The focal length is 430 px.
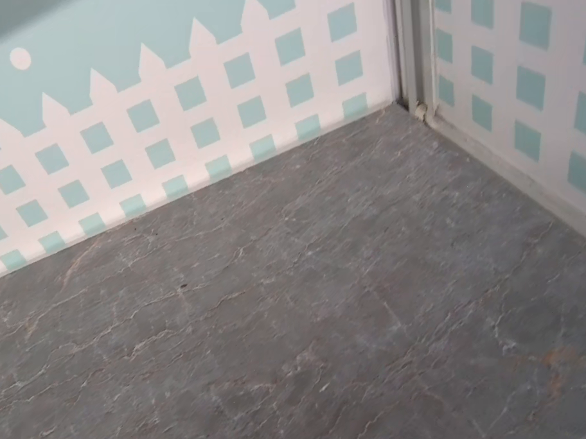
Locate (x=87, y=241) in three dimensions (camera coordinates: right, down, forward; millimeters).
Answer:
(-250, 25, 481)

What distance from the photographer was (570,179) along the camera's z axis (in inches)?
16.26

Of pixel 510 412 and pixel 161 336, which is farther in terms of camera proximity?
pixel 161 336

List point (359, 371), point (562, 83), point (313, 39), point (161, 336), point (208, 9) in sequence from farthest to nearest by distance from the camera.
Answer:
1. point (313, 39)
2. point (208, 9)
3. point (562, 83)
4. point (161, 336)
5. point (359, 371)

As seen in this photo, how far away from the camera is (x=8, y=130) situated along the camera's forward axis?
0.43 metres

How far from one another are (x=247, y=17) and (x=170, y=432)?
0.39 m

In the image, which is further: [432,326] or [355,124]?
[355,124]

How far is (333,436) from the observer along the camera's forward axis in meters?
0.28

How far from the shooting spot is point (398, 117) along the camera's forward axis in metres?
0.51

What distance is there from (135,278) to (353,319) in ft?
0.71

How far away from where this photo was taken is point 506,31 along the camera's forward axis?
1.363 ft

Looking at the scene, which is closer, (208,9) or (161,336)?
(161,336)

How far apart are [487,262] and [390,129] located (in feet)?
0.62

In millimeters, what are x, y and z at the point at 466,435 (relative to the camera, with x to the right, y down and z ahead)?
(90, 112, 266)

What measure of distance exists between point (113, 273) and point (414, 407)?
30.2 centimetres

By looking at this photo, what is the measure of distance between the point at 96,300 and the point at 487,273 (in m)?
0.34

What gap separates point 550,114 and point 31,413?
485mm

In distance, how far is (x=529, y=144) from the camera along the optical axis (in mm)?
444

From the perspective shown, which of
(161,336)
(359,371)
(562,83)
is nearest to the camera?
(359,371)

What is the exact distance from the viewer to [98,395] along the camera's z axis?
323 mm

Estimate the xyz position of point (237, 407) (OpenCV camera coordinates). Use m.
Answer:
(-0.040, 0.124, 0.298)

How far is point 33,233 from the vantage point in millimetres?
500

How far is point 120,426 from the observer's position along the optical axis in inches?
11.83
